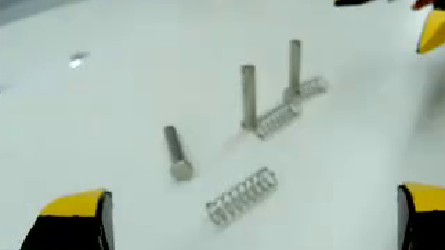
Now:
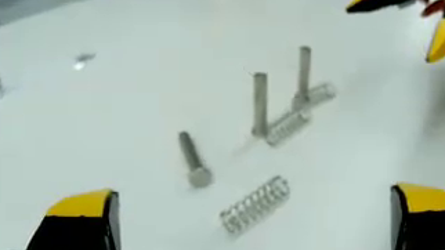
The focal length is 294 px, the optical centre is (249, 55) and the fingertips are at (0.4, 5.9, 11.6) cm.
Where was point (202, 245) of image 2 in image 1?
[190, 238]
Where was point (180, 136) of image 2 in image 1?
[166, 129]
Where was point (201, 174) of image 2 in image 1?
[182, 167]
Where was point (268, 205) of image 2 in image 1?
[255, 196]
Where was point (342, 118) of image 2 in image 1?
[334, 111]
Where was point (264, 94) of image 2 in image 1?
[253, 87]
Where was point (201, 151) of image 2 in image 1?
[184, 143]
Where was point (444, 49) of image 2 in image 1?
[435, 39]
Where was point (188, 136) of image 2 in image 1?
[173, 129]
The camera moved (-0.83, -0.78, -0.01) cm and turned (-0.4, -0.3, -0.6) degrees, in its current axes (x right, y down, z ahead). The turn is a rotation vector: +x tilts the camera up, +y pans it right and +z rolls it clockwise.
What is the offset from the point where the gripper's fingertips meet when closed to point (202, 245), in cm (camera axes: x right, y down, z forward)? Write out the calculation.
Same point in image 1: (190, 238)
Lens distortion: too large to triangulate
Depth by eye ≈ 15.2 cm
Right of the camera ≈ -2.9 cm
Down from the camera ≈ 11.7 cm
Offset = (right, down, depth) − fingertips = (-2.9, 11.7, 15.2) − (0.4, 5.9, 11.6) = (-3.3, 5.8, 3.6) cm
Between the fingers? no
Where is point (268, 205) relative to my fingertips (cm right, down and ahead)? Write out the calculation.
Same point in image 1: (255, 196)
Lens distortion: too large to triangulate
Depth by eye ≈ 18.1 cm
Right of the camera ≈ 1.3 cm
Down from the camera ≈ 10.2 cm
Offset = (right, down, depth) − fingertips = (1.3, 10.2, 18.1) − (0.4, 5.9, 11.6) = (0.9, 4.3, 6.5) cm
Between the fingers? no
